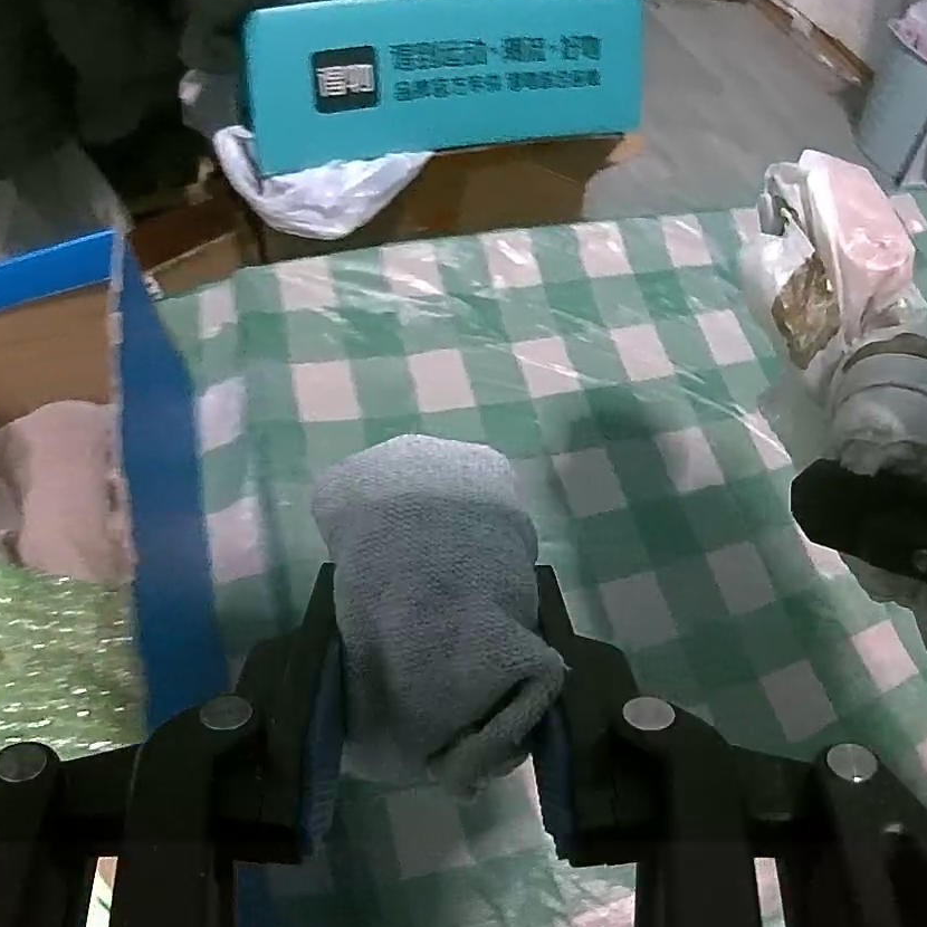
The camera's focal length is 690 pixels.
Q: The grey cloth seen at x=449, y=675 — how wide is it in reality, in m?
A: 0.029 metres.
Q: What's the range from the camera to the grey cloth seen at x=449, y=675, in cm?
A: 8.5 centimetres.
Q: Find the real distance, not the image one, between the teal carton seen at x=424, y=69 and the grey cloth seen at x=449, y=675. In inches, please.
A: 19.7 inches.
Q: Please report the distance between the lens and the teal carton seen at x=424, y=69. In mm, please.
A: 487 millimetres.
